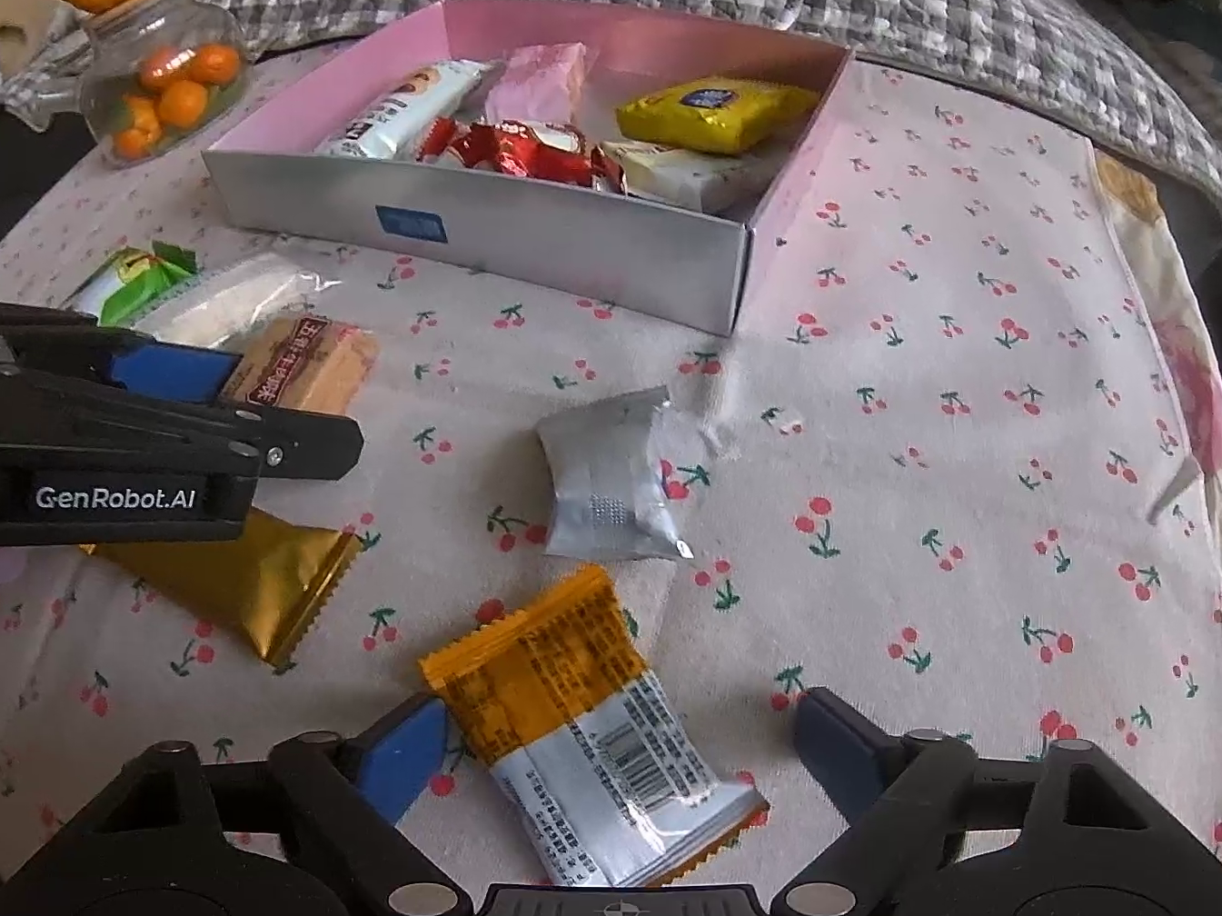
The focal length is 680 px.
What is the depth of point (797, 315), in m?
0.217
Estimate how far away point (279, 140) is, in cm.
25.9
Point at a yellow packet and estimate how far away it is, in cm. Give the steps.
Pixel: (554, 699)
Edge pixels: (509, 794), (664, 694)
Size in pixels = √((664 - 509)² + (794 - 694)²) = 184 px
Actual size ≈ 3.9 cm
Distance = focal length · actual size / size in pixels = 680 · 3.9 / 184 = 14.4 cm
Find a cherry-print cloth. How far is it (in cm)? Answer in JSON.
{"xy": [942, 502], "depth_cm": 18.1}
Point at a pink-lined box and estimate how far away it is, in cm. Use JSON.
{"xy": [645, 256], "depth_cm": 19.7}
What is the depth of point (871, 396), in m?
0.200
